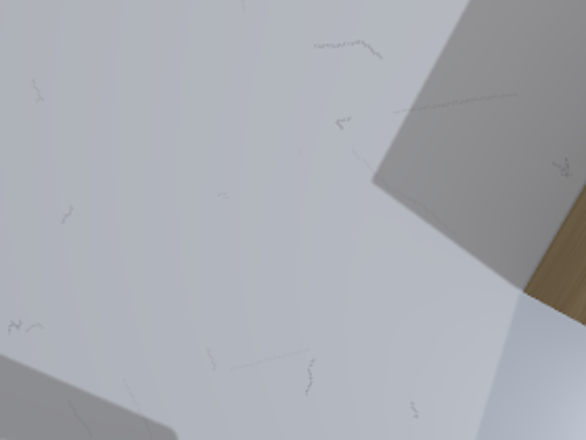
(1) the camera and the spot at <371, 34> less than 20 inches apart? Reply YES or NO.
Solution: YES
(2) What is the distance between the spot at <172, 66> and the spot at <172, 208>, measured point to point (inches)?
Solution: 1.1 inches
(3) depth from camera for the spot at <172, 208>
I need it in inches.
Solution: 6.6 inches
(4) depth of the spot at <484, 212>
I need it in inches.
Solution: 7.0 inches
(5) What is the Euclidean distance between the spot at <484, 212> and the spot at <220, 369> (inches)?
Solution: 2.5 inches
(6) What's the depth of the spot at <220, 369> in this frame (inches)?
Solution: 6.9 inches
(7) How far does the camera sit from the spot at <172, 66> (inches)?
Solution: 6.4 inches
